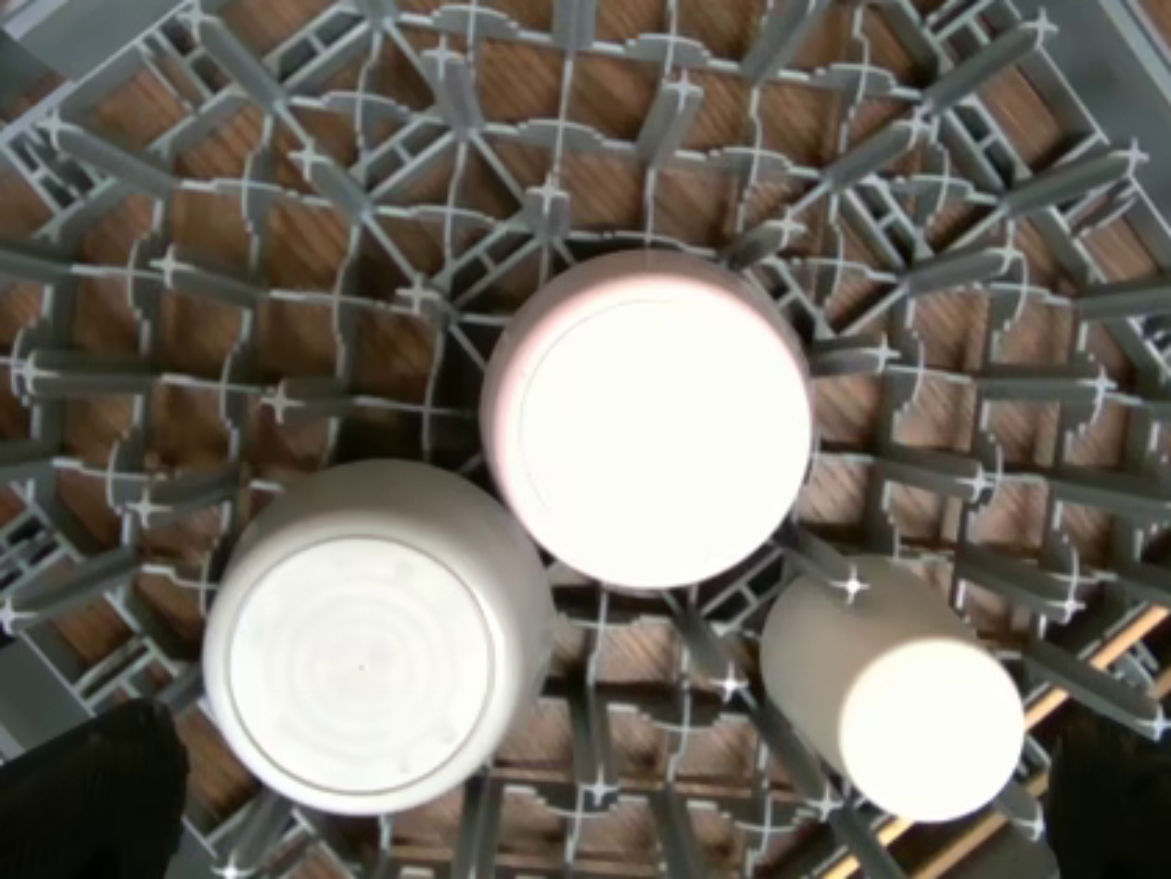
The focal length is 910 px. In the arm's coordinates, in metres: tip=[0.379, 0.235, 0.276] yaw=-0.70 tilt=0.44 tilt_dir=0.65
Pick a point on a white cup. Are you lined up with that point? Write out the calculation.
White cup: pixel (897, 685)
Where the gripper would land: (554, 522)
Offset right in the image ~ 0.103 m
Offset up in the image ~ -0.046 m
Image right, in the arm's axes = (cos(yaw), sin(yaw)) = (cos(-0.70), sin(-0.70)) = (0.765, -0.644)
Image up, in the arm's axes = (-sin(yaw), cos(yaw)) = (0.644, 0.765)
Move = offset right * image right + offset up * image up = 0.103 * (0.765, -0.644) + (-0.046) * (0.644, 0.765) = (0.049, -0.102) m
Goal = tip + move = (0.379, 0.235) + (0.049, -0.102) = (0.428, 0.133) m
Length of the move = sqrt(0.049**2 + (-0.102)**2) = 0.113 m
Lined up (within 0.02 m)? 0.113 >= 0.02, so no
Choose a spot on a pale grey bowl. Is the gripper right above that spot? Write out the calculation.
Pale grey bowl: pixel (376, 635)
Where the gripper would land: (554, 522)
Offset right in the image ~ -0.054 m
Offset up in the image ~ -0.035 m
Image right, in the arm's axes = (cos(yaw), sin(yaw)) = (cos(-0.70), sin(-0.70)) = (0.765, -0.644)
Image up, in the arm's axes = (-sin(yaw), cos(yaw)) = (0.644, 0.765)
Move = offset right * image right + offset up * image up = -0.054 * (0.765, -0.644) + (-0.035) * (0.644, 0.765) = (-0.064, 0.008) m
Goal = tip + move = (0.379, 0.235) + (-0.064, 0.008) = (0.315, 0.243) m
Length of the move = sqrt((-0.064)**2 + 0.008**2) = 0.064 m
Lined up (within 0.02 m)? 0.064 >= 0.02, so no
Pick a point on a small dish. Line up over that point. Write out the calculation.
Small dish: pixel (646, 421)
Where the gripper would land: (554, 522)
Offset right in the image ~ 0.028 m
Offset up in the image ~ 0.032 m
Image right, in the arm's axes = (cos(yaw), sin(yaw)) = (cos(-0.70), sin(-0.70)) = (0.765, -0.644)
Image up, in the arm's axes = (-sin(yaw), cos(yaw)) = (0.644, 0.765)
Move = offset right * image right + offset up * image up = 0.028 * (0.765, -0.644) + 0.032 * (0.644, 0.765) = (0.042, 0.006) m
Goal = tip + move = (0.379, 0.235) + (0.042, 0.006) = (0.421, 0.241) m
Length of the move = sqrt(0.042**2 + 0.006**2) = 0.042 m
Lined up to begin with (within 0.02 m)? 0.042 >= 0.02, so no
